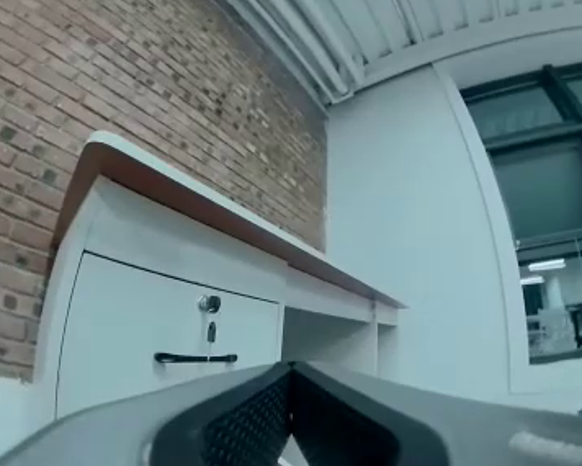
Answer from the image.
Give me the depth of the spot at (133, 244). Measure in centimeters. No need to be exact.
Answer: 24
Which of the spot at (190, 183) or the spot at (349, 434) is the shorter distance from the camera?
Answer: spot at (349, 434)
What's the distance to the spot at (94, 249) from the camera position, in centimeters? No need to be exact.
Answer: 20
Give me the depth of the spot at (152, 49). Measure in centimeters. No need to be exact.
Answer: 85
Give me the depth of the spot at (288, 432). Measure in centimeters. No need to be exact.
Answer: 9
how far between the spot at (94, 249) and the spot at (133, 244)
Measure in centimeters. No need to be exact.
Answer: 4
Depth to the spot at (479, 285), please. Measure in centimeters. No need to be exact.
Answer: 107
